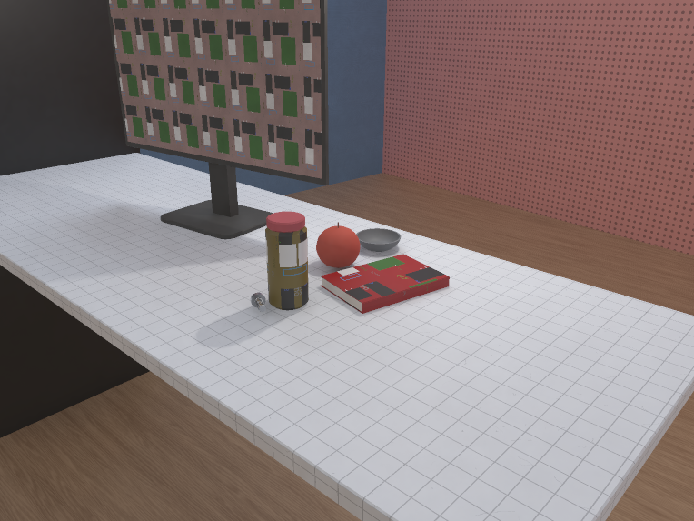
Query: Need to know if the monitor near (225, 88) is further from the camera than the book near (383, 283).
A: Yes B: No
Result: A
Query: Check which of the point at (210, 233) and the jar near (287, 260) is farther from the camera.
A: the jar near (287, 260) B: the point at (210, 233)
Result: B
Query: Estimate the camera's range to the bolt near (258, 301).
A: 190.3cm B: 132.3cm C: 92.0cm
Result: C
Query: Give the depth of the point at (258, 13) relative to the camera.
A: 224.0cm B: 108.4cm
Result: B
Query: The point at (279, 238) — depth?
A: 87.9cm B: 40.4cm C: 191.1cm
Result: A
